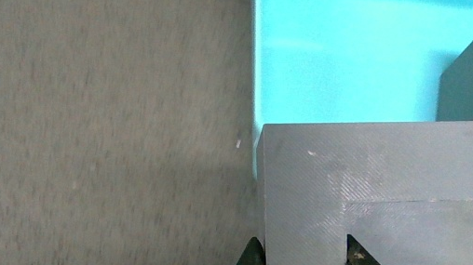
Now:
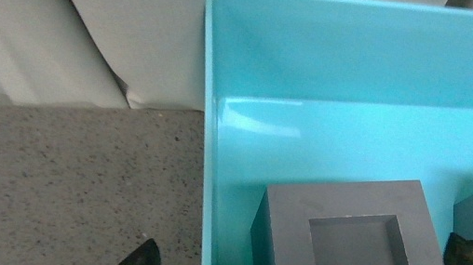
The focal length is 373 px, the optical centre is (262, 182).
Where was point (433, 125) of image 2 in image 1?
[429, 17]
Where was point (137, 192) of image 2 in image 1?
[193, 50]
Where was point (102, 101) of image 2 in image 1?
out of view
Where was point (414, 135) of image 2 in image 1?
[413, 23]
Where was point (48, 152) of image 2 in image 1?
[125, 20]
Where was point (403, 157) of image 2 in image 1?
[403, 39]
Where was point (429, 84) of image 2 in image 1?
out of view
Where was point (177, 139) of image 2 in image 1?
[222, 15]
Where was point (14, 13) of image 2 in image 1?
out of view
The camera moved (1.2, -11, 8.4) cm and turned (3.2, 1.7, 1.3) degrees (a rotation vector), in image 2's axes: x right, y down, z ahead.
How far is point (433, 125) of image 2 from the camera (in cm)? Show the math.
In image 1: (429, 17)
Lens distortion: small
Corrected for the turn = (429, 17) rotated by (-3.2, -1.7, -1.3) degrees = (409, 40)
Parallax in y = 40 − 125 = -85 px
Pixels from centre = 40 − 182 = -142 px
Depth = (focal length × move down − pixels from centre × move ahead) / parallax = (373 × (-11) − (-142) × 8.4) / (-85) = (-4103 − (-1192.8)) / (-85) = -2910.2 / (-85) = 34.2 cm
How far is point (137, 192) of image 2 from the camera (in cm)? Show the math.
In image 1: (193, 50)
Lens distortion: small
Corrected for the turn = (193, 50) rotated by (-3.2, -1.7, -1.3) degrees = (180, 74)
Parallax in y = 74 − 192 = -118 px
Pixels from centre = 74 − 182 = -108 px
Depth = (focal length × move down − pixels from centre × move ahead) / parallax = (373 × (-11) − (-108) × 8.4) / (-118) = (-4103 − (-907.2)) / (-118) = -3195.8 / (-118) = 27.1 cm
